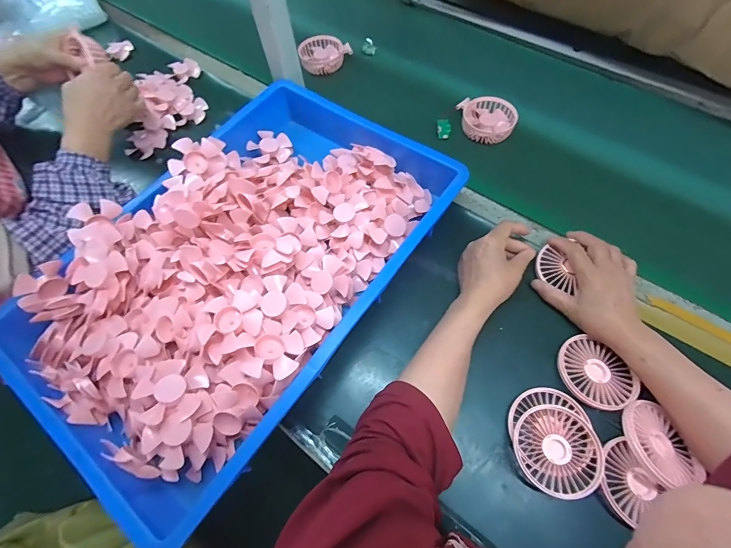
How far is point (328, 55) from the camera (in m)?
0.722
